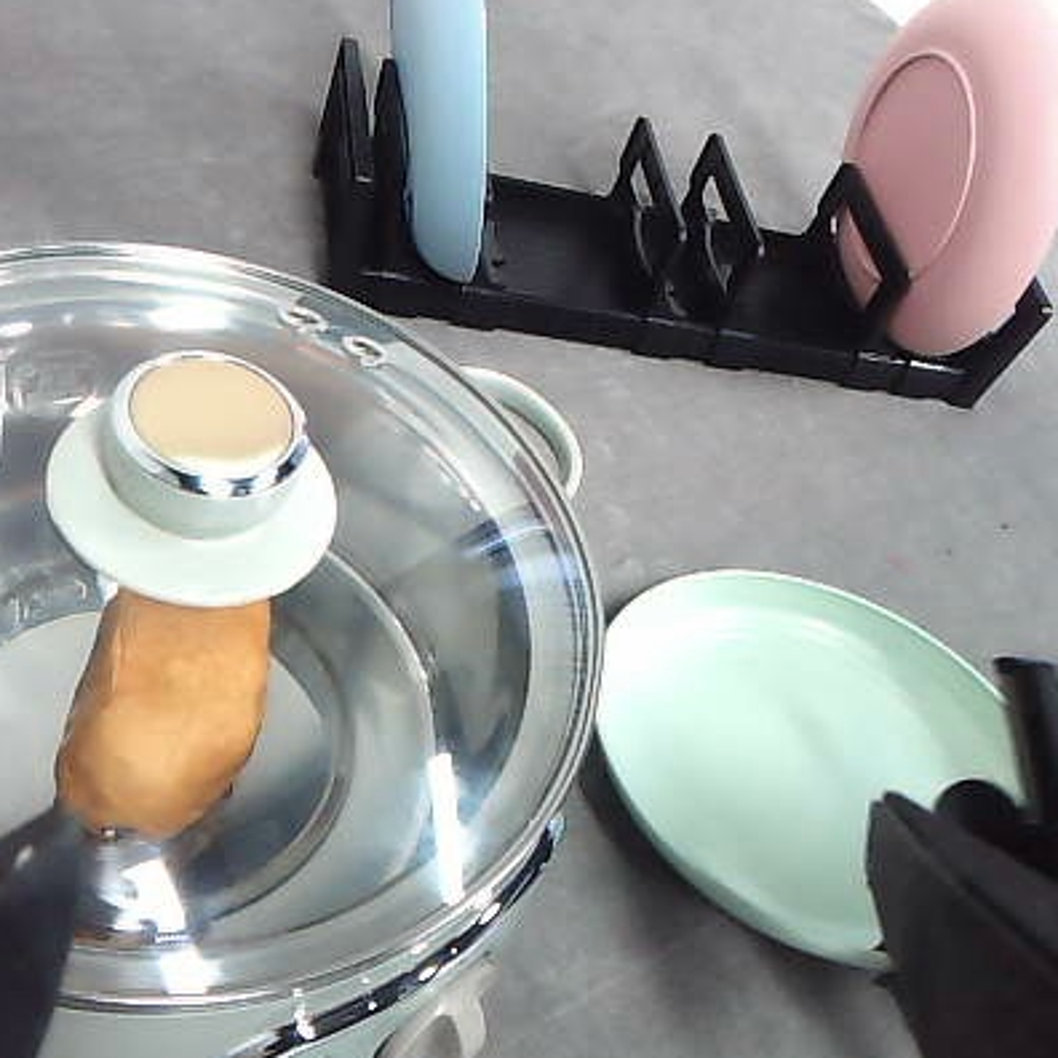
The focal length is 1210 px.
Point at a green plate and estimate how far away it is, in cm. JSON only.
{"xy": [770, 701], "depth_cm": 55.8}
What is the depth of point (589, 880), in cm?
47.4
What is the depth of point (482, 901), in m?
0.310
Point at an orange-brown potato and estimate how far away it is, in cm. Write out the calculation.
Position in the image: (166, 714)
Endpoints: (77, 699), (259, 726)
Apparent size = sqrt((259 - 77)**2 + (726 - 699)**2) = 184 px
Actual size ~ 5.2 cm
Distance = focal length * actual size / apparent size = 1210 * 5.2 / 184 = 34.2 cm
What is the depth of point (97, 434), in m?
0.298
